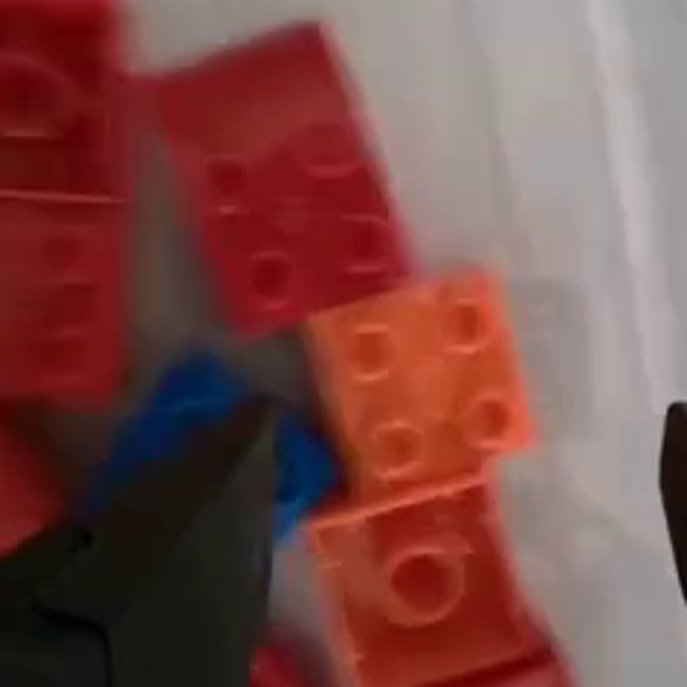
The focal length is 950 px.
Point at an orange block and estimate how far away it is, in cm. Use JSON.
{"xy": [410, 349], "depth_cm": 15.2}
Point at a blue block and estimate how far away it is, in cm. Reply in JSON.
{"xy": [198, 392], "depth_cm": 15.4}
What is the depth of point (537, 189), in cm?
17.4
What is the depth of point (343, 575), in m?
0.152
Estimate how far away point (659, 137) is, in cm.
17.6
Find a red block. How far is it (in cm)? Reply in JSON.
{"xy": [288, 204], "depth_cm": 15.2}
